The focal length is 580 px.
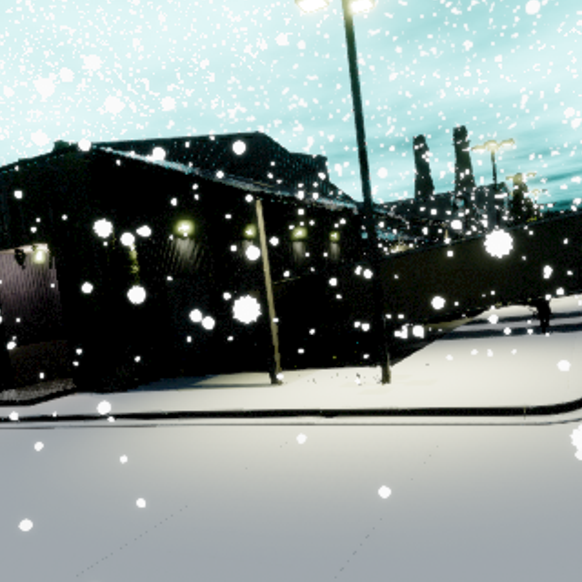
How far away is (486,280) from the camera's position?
21389 millimetres

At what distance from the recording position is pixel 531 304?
20843mm

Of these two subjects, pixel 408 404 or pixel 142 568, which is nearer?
pixel 142 568

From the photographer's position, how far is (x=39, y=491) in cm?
1004

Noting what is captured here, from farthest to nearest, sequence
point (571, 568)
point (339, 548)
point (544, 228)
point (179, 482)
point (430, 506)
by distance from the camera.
point (544, 228), point (179, 482), point (430, 506), point (339, 548), point (571, 568)

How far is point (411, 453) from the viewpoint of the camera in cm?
959

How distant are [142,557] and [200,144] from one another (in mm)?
20249

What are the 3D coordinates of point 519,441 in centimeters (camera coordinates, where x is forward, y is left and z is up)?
(955, -388, -256)

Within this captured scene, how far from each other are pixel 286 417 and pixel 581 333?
11.8 m

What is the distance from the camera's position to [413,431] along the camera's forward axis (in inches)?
430

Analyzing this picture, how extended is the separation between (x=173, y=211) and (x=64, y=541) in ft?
53.6

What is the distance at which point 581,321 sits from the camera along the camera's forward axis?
2282 cm

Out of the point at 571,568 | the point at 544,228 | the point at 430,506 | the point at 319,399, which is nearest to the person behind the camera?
the point at 571,568

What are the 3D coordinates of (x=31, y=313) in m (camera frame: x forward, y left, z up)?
(22.45, 9.80, -0.95)

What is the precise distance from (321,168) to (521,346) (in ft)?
70.3

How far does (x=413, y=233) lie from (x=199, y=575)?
59.7 meters

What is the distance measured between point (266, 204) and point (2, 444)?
58.8 ft

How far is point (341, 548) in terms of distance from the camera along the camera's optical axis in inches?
253

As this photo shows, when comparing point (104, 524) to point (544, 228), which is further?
point (544, 228)

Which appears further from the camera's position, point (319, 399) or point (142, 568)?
point (319, 399)

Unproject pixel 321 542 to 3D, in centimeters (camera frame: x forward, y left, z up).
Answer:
(665, -36, -299)

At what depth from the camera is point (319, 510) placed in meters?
7.66

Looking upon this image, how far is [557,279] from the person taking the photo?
66.6 feet
